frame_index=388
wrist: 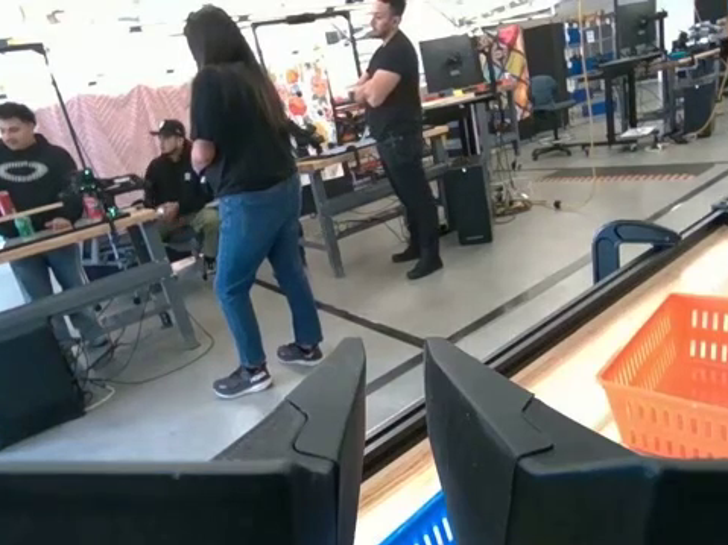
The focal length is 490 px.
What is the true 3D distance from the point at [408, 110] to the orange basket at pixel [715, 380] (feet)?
That's roughly 7.7 ft.

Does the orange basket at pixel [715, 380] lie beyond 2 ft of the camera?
No.

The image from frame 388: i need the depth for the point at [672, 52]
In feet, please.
Looks like 14.7 ft.

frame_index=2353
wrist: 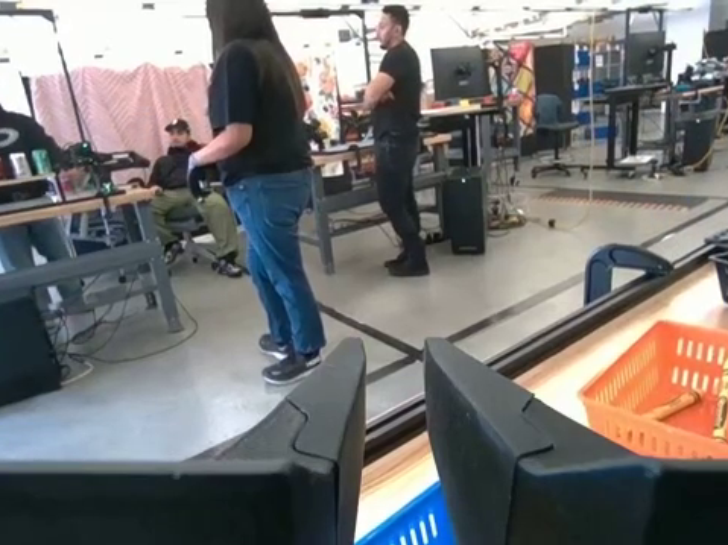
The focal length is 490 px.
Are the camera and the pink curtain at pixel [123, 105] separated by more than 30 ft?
No.

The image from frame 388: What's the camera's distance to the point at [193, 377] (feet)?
That's 8.2 ft.

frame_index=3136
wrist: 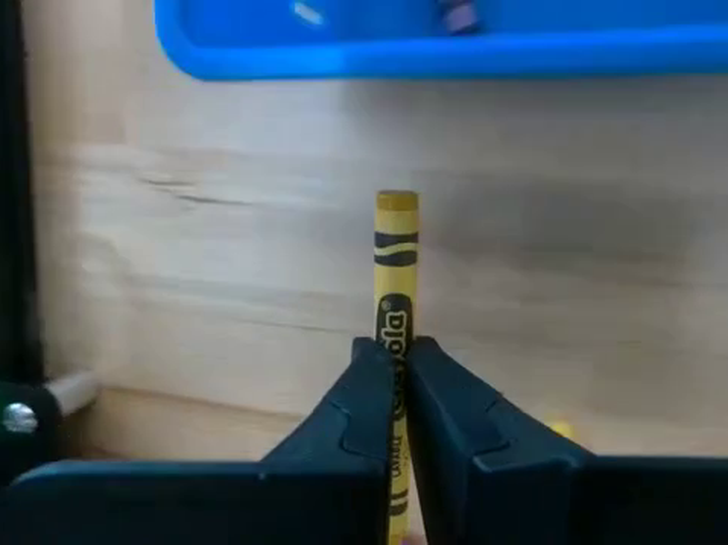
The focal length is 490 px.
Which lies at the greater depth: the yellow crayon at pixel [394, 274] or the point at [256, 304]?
The point at [256, 304], it's more distant.

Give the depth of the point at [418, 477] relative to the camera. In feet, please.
Looks like 0.3 ft.

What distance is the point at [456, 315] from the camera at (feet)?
I'd say 0.4 ft.

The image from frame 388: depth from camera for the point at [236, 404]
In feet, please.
Around 7.0 ft.

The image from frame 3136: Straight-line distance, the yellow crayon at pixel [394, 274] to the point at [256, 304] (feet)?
Looks like 0.2 ft.

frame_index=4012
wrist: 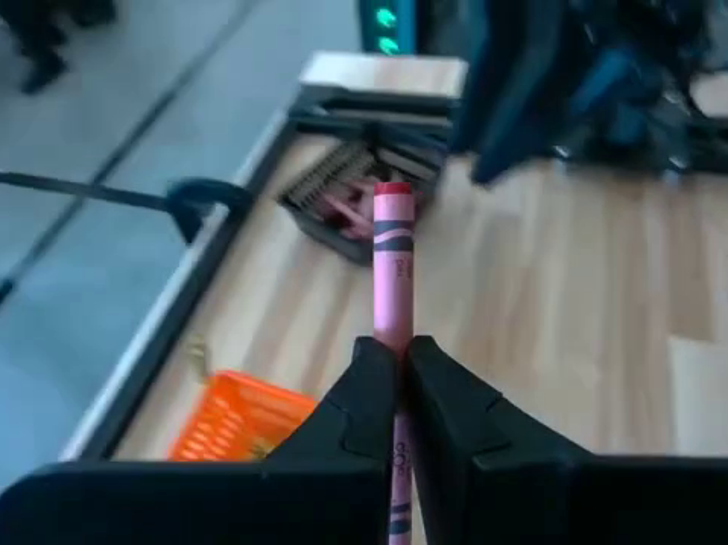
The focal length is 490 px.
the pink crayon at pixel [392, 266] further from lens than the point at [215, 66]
No.

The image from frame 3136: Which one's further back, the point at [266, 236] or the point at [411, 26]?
The point at [266, 236] is further.

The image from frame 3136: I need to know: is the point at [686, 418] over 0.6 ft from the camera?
No.

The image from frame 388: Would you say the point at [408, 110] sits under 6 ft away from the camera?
No.

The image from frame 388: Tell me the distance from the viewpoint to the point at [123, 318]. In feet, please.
The depth is 9.6 ft.

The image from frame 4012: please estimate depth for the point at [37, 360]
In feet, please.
About 4.9 ft.

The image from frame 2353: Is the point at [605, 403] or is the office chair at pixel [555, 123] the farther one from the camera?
The office chair at pixel [555, 123].

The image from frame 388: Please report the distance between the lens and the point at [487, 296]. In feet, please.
That's 8.6 ft.

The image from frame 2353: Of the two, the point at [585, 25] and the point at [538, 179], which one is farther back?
My answer is the point at [538, 179].

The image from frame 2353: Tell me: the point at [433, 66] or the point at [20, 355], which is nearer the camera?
Should be the point at [20, 355].

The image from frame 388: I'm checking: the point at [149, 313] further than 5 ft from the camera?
Yes.

